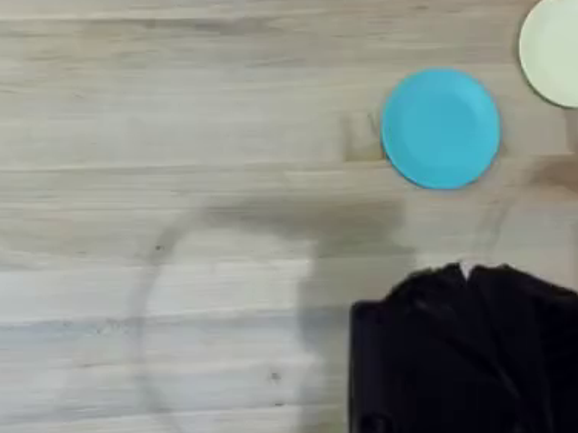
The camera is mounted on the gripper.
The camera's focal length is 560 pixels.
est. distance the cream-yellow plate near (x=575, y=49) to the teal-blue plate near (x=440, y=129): 15.7 cm
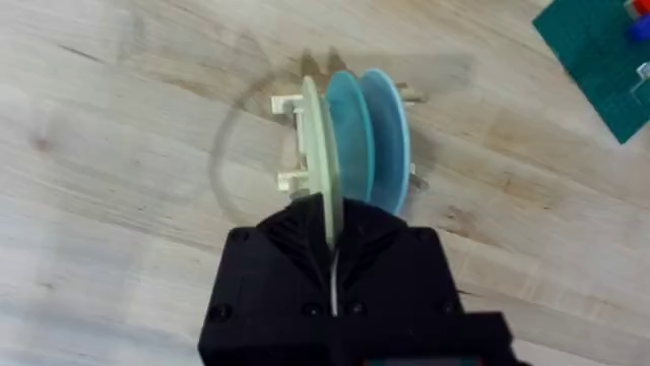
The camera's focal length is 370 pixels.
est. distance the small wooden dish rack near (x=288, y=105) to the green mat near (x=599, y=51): 30.2 cm
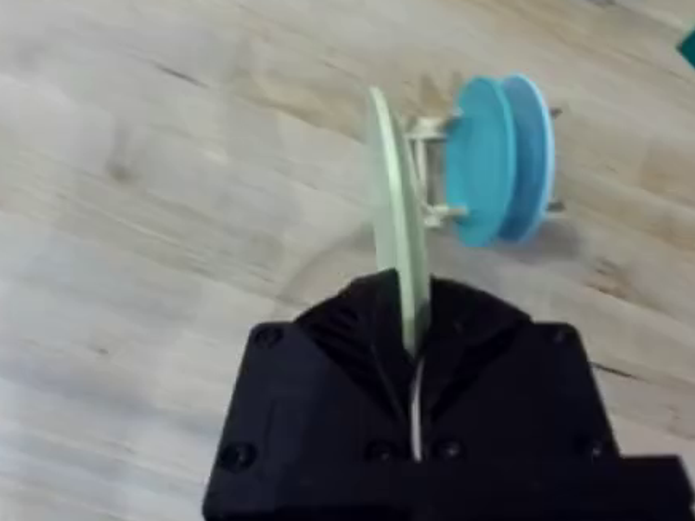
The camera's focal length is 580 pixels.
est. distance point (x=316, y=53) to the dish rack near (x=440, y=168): 12.9 cm
